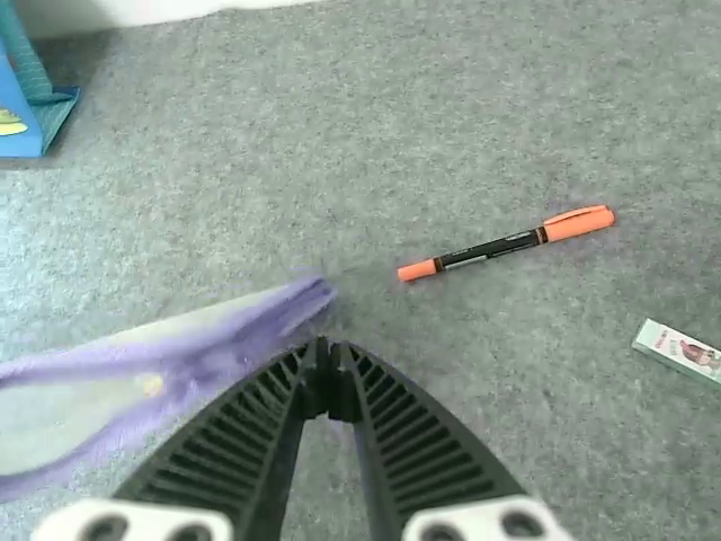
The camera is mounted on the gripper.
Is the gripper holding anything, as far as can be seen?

No, nothing visible

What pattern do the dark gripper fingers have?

They have rows of parallel ridges along them.

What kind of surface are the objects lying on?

A grey, felt-like surface

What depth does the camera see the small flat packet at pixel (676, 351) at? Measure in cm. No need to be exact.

around 29 cm

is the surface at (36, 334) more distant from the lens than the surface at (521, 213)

yes

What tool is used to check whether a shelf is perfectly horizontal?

A spirit level

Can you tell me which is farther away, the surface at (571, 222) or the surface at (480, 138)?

the surface at (480, 138)

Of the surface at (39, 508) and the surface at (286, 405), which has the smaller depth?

the surface at (286, 405)

